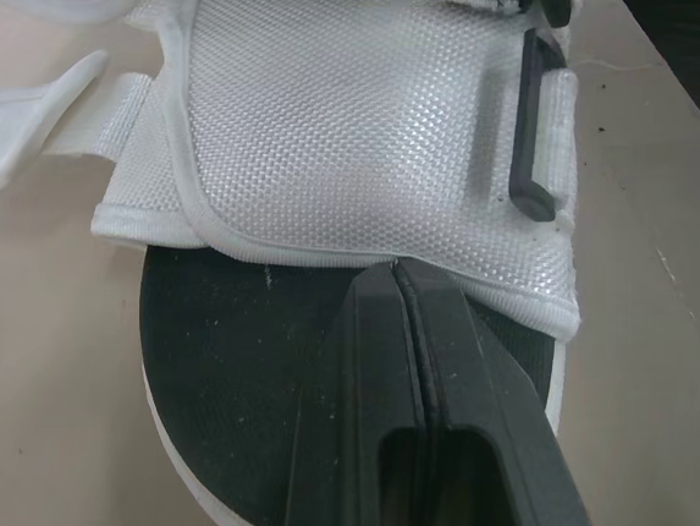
Q: What's the z-distance of pixel (444,406) from the camera (cm)? Answer in JSON.
A: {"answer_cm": 5.6}
Q: Pixel (547,42) is how far from the camera (cm)? Answer in JSON.
A: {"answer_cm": 9.4}
Q: What's the z-distance of pixel (516,130) from the camera (cm)? Answer in JSON.
A: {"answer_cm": 8.9}
Q: Give me the direct distance from pixel (444,406) to pixel (516,130). Report lengths in cm. Answer in JSON.
A: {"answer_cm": 5.6}
Q: Guess how far pixel (264,97) is from the lens. Report lengths in cm. Answer in JSON.
A: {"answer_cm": 10.1}
Q: Distance between pixel (547,42) and pixel (430,91) please
Report lengths in cm. Answer in JSON.
A: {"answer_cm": 2.5}
